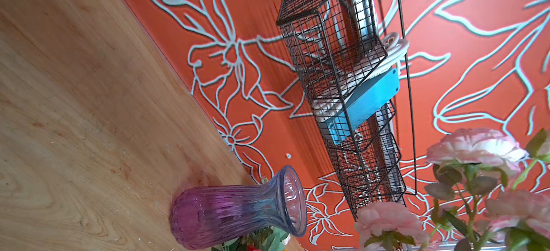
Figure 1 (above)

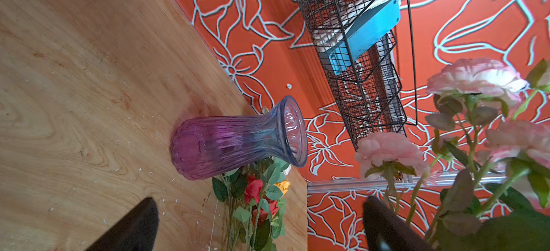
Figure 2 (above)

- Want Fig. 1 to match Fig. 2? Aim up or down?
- Down
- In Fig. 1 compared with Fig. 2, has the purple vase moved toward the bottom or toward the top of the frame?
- Toward the bottom
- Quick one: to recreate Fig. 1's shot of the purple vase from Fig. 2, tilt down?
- No
